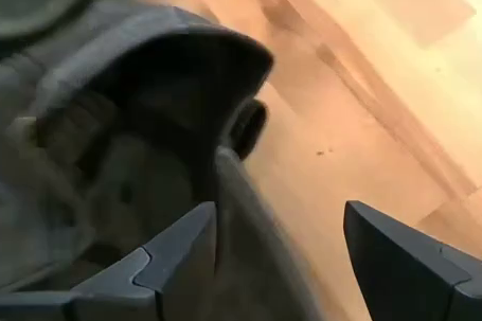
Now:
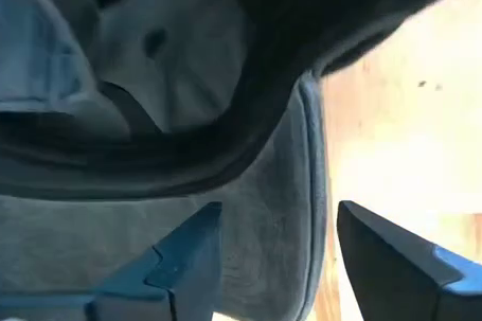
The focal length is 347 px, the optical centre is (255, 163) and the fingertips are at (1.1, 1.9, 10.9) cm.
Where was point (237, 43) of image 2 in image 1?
[184, 182]
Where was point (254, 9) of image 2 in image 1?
[187, 157]
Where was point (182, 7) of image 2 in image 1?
[139, 164]
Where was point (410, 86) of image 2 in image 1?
[312, 158]
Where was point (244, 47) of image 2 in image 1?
[188, 182]
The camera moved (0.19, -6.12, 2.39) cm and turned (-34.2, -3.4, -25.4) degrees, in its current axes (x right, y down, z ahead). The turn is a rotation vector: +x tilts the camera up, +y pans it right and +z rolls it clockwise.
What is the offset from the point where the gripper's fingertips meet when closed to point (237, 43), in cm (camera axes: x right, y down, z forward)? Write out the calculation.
Match in image 1: (184, 182)
Lens distortion: small
Without the rotation = (184, 182) rotated by (34.2, 3.4, 25.4) degrees = (244, -74)
Disparity in y = -74 - 43 = -117 px
Pixels from centre = -74 - 163 = -237 px
Depth = (focal length * move down - pixels from centre * move ahead) / disparity = (347 * (-6.12) - (-237) * 2.39) / (-117) = (-2123.64 - (-566.43)) / (-117) = -1557.21 / (-117) = 13.3 cm
Right of the camera = (x - centre x) * depth / focal length = (237 - 255) * 13.3 / 347 = -0.7 cm
Down from the camera = (y - centre y) * depth / focal length = (43 - 163) * 13.3 / 347 = -4.6 cm
Offset = (right, down, depth) - fingertips = (-0.7, -4.6, 13.3) - (1.1, 1.9, 10.9) = (-1.8, -6.5, 2.4) cm
Would the fingertips close on that exact spot? no
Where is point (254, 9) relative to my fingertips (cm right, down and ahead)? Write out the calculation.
Match in image 1: (187, 157)
Lens distortion: small
Without the rotation = (187, 157) rotated by (34.2, 3.4, 25.4) degrees = (259, -107)
Disparity in y = -107 - 9 = -116 px
Pixels from centre = -107 - 163 = -270 px
Depth = (focal length * move down - pixels from centre * move ahead) / disparity = (347 * (-6.12) - (-270) * 2.39) / (-116) = (-2123.64 - (-645.3)) / (-116) = -1478.34 / (-116) = 12.7 cm
Right of the camera = (x - centre x) * depth / focal length = (254 - 255) * 12.7 / 347 = 0.0 cm
Down from the camera = (y - centre y) * depth / focal length = (9 - 163) * 12.7 / 347 = -5.6 cm
Offset = (right, down, depth) - fingertips = (0.0, -5.6, 12.7) - (1.1, 1.9, 10.9) = (-1.1, -7.5, 1.8) cm
Would the fingertips close on that exact spot? no
